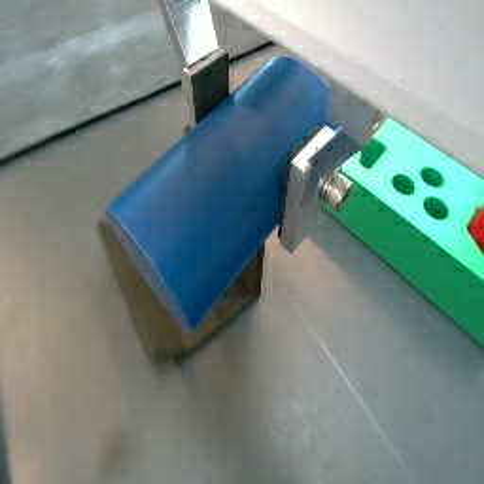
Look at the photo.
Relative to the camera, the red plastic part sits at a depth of 247 mm.
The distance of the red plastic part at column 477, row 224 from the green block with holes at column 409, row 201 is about 53 mm.
